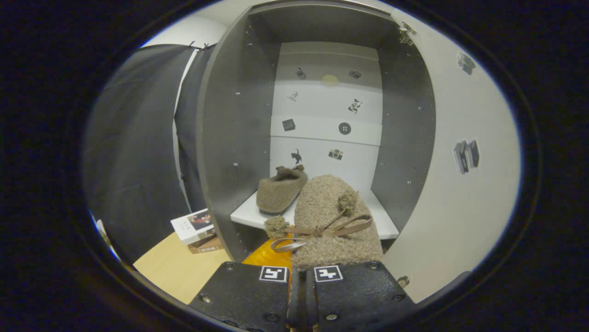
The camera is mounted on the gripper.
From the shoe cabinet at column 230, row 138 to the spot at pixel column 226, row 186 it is 4.3 inches.
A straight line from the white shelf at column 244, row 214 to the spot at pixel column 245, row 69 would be 14.3 inches long.
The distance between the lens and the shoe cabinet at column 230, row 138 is 10.4 inches.
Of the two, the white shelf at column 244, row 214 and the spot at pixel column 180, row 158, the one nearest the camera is the white shelf at column 244, row 214.
